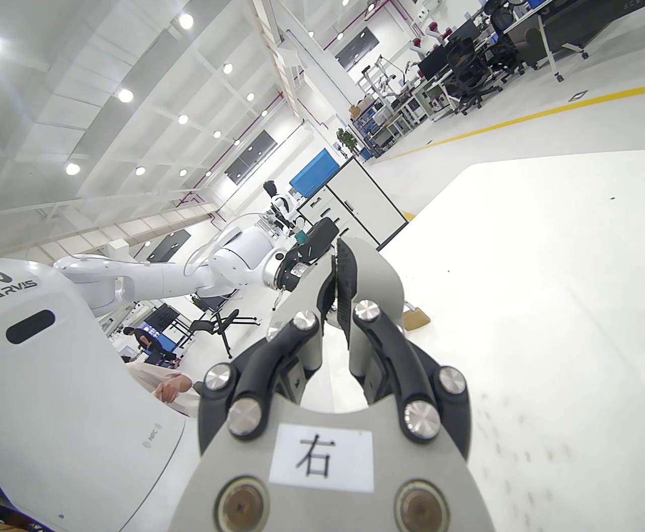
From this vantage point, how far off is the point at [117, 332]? 13.7 feet
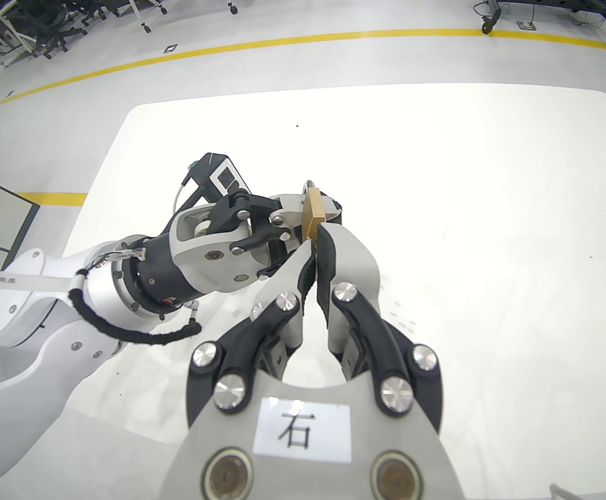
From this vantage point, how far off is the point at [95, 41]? 7.8 feet
